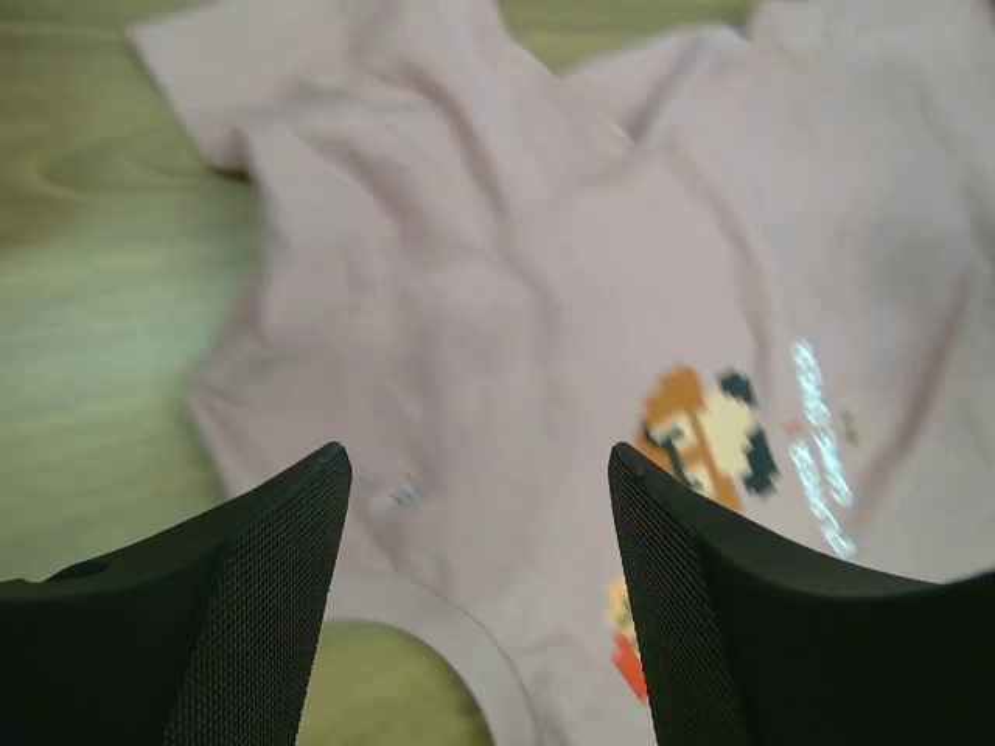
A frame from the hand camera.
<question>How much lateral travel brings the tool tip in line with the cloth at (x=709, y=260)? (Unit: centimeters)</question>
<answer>right 12.7</answer>
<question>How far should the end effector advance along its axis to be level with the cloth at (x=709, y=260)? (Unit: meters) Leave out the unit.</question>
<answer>0.197</answer>
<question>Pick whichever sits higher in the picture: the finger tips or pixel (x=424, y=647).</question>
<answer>the finger tips</answer>
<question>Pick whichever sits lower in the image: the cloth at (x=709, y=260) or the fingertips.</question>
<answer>the fingertips</answer>
